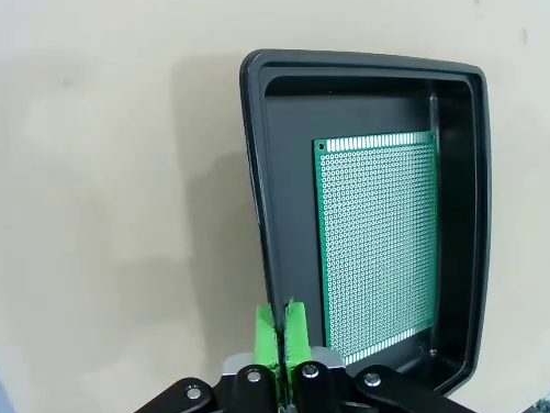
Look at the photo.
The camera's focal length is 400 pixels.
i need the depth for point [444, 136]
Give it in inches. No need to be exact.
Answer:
7
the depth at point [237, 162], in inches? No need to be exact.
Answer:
7
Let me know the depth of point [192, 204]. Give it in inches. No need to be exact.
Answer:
7
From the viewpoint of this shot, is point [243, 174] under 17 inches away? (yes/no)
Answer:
yes
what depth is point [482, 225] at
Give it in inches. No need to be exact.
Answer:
7
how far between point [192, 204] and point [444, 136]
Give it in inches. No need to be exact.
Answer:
5
